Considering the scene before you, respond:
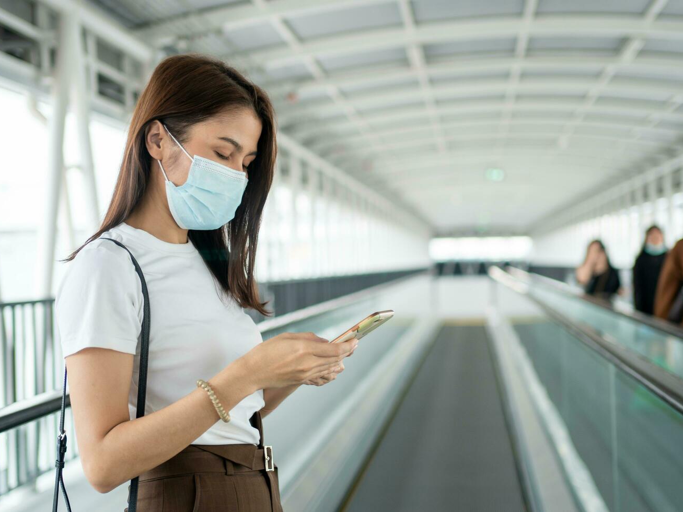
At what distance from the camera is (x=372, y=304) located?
25.8 feet

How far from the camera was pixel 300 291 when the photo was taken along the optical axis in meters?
11.8

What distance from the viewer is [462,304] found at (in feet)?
65.3

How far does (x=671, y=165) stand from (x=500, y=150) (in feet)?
18.0

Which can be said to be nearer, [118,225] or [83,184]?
[118,225]

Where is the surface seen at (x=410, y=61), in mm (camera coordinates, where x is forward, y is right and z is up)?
(12053, 1438, 4051)

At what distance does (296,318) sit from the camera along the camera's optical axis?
4056 millimetres

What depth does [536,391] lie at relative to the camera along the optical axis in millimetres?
6192

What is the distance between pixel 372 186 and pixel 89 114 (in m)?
20.3

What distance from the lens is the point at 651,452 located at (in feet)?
8.64

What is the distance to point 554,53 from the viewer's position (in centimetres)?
1198

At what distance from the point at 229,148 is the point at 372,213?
95.0ft

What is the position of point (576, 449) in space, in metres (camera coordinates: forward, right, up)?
(4.00, 1.62, -1.33)

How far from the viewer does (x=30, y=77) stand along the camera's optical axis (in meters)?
7.13

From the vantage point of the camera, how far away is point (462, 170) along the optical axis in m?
24.3

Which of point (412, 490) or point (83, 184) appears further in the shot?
point (83, 184)

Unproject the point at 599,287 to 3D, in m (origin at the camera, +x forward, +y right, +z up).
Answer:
(8.14, 3.62, -0.44)

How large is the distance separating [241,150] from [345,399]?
4.36m

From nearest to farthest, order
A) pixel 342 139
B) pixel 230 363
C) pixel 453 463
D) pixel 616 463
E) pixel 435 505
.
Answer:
1. pixel 230 363
2. pixel 616 463
3. pixel 435 505
4. pixel 453 463
5. pixel 342 139

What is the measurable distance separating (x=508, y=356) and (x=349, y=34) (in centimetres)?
631

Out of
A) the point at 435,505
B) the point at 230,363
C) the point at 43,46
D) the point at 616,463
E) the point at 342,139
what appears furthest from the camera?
the point at 342,139

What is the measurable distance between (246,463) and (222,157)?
70 cm

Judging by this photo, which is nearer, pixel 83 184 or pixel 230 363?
pixel 230 363
